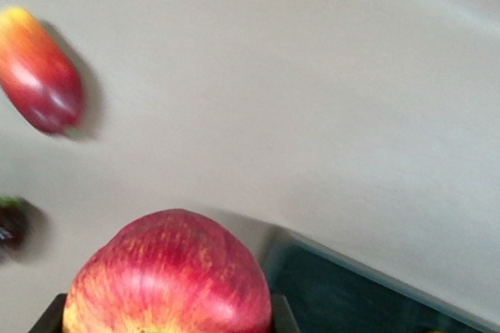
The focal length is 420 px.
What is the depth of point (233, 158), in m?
0.40
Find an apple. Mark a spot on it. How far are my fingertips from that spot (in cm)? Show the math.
Where the fingertips would meet: pixel (170, 325), depth ≈ 16.4 cm
Apple: pixel (167, 310), depth ≈ 12.5 cm
Ahead = object depth - fingertip depth = 12.5 - 16.4 = -3.9 cm
Right of the fingertips ≈ 0.2 cm
Down from the fingertips ≈ -1.9 cm
Distance = √(ahead² + right² + down²) = √((-3.9)² + 0.2² + (-1.9)²) = 4.3 cm
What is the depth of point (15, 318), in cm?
42.9
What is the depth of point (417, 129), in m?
0.39
